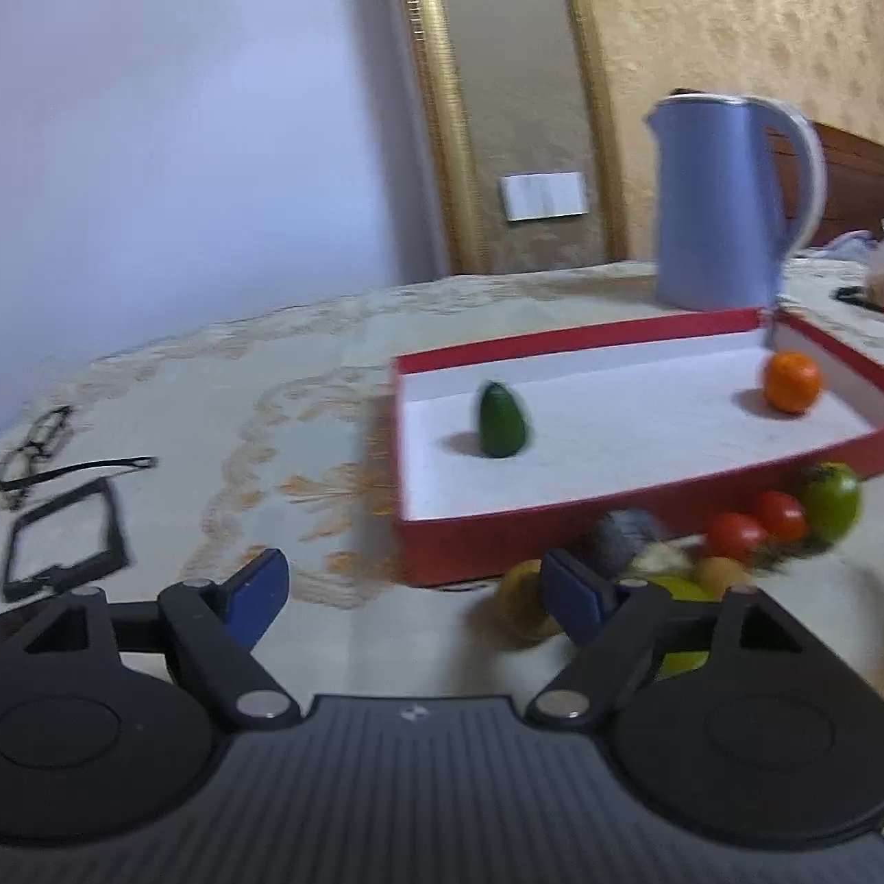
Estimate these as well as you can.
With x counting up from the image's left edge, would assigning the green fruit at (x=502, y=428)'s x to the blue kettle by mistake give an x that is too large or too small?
too small
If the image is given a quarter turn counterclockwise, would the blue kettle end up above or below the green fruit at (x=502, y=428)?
above
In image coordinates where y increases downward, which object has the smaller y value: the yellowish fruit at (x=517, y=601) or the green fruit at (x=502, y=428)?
the green fruit
